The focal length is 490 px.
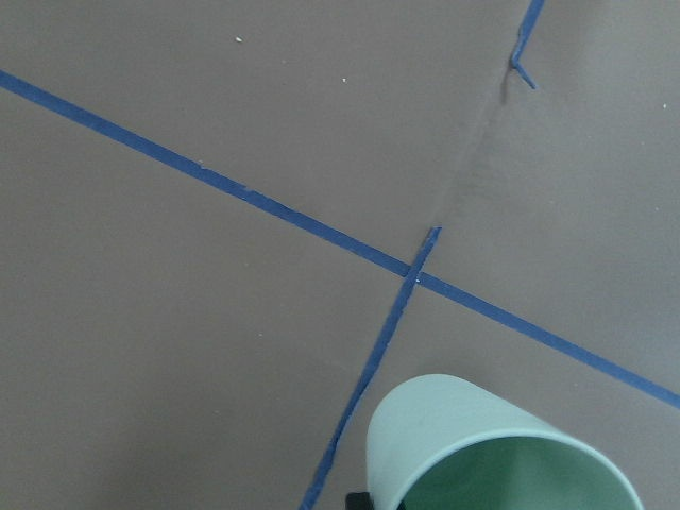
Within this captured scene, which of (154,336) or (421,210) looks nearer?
(154,336)

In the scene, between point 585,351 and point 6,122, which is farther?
point 585,351

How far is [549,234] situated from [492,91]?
0.113 m

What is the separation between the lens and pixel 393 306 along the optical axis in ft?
1.146

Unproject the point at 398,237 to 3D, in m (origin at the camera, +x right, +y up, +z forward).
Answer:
(0.042, 0.014, 0.350)

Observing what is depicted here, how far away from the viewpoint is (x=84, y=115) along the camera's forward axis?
31.8 centimetres

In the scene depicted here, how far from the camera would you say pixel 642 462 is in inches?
15.05

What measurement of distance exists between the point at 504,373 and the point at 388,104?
8.36 inches

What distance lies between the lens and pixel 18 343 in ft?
1.022

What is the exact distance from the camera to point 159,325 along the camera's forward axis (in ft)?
1.063

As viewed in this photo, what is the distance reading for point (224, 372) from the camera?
13.02 inches

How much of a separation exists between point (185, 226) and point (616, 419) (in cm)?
35.1

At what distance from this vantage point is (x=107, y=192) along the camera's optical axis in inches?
12.59

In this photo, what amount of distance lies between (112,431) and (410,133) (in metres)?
0.285

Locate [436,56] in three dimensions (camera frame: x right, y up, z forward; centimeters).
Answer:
(6.9, 14.4, 35.3)

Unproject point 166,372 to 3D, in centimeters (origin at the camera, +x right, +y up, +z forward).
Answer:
(-11.4, -7.6, 32.5)

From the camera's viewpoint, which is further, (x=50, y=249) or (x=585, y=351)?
(x=585, y=351)

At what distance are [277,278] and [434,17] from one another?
0.217m

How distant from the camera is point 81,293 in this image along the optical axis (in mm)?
317

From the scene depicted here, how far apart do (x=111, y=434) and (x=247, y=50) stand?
26.9 centimetres

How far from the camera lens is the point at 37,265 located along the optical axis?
1.027 feet
